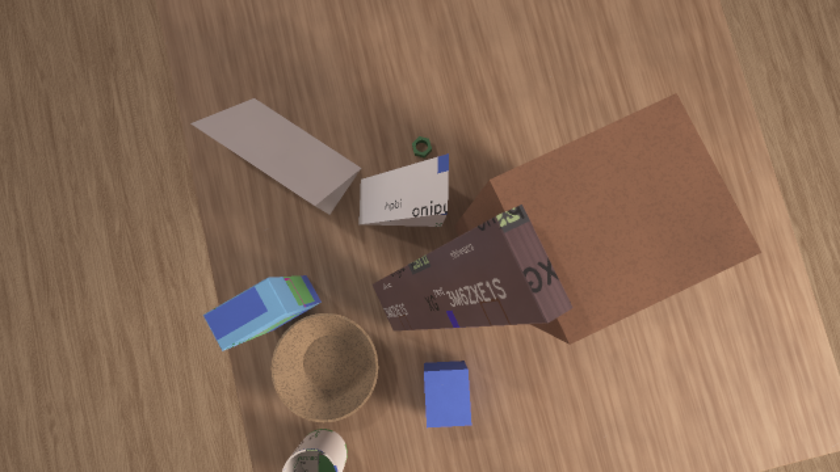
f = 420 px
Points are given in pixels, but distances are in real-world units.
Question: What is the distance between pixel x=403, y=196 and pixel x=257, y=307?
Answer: approx. 13 cm

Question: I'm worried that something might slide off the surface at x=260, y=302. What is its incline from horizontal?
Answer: approx. 0°

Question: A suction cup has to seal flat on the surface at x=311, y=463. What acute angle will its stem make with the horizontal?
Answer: approx. 90°

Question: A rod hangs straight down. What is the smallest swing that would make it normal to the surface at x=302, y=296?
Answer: approx. 90°

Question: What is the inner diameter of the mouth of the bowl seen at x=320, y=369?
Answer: approx. 8 cm

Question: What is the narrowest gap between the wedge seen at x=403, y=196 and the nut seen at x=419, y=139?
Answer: approx. 2 cm

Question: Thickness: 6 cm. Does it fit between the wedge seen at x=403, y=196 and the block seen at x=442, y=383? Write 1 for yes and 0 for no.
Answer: 1

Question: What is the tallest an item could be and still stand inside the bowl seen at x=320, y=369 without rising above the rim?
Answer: approx. 2 cm

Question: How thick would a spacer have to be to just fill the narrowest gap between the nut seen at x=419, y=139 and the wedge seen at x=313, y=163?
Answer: approx. 5 cm

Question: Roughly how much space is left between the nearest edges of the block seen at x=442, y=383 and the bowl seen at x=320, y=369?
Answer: approx. 4 cm

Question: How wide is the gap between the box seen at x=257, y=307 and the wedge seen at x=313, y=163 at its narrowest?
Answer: approx. 6 cm

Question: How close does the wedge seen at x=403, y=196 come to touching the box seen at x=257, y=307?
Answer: approx. 6 cm

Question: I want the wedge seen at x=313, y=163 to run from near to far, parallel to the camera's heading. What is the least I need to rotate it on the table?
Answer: approx. 53°

